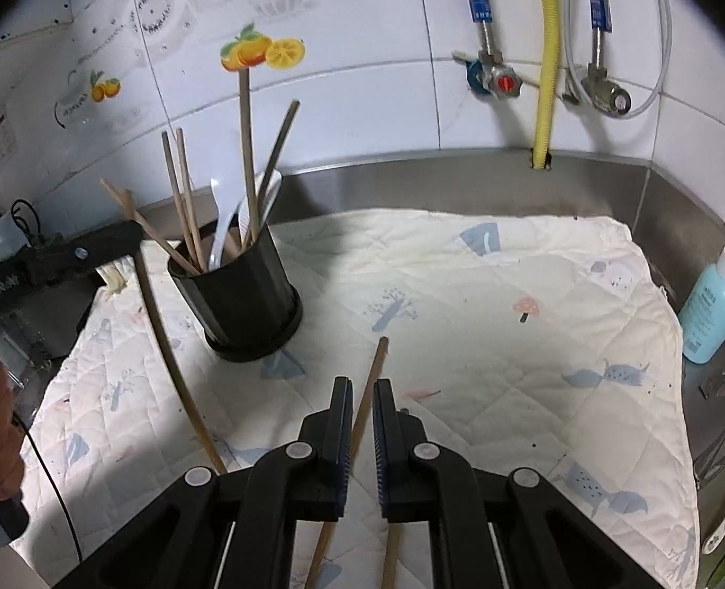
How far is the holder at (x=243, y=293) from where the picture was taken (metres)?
0.26 metres, roughly.
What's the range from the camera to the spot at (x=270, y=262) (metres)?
It's about 0.28 metres away.
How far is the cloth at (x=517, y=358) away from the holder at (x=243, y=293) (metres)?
It comes to 0.24 metres.
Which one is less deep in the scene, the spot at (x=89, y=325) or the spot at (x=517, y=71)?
The spot at (x=517, y=71).
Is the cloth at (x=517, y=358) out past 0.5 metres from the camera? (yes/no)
No
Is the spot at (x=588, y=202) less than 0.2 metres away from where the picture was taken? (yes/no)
No
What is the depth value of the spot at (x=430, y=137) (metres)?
Depth: 0.34 metres.
